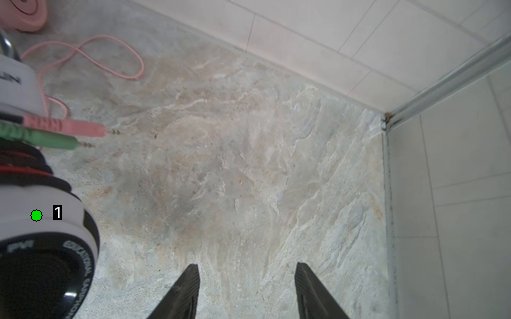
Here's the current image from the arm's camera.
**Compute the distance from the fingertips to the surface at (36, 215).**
around 10.2 centimeters

